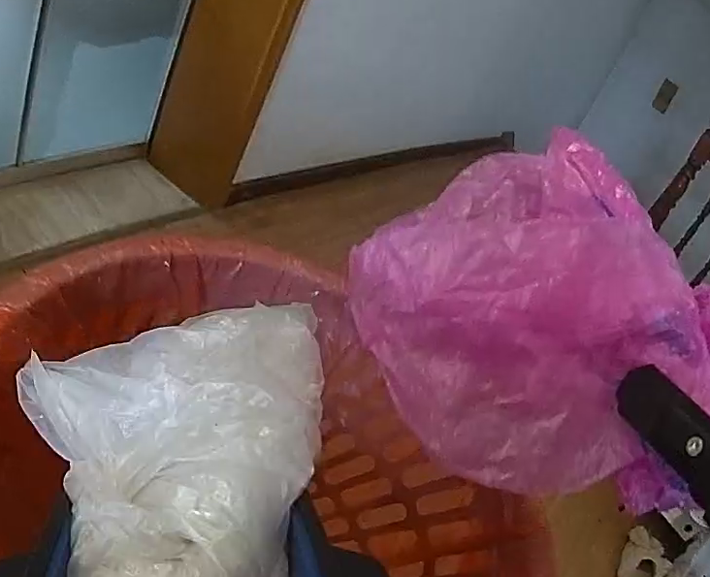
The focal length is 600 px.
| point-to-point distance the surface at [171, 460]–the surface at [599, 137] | 518.0 cm. |
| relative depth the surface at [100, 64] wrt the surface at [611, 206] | 117.8 cm. |
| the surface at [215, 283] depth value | 30.7 cm. |
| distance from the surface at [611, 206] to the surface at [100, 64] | 148.8 cm. |
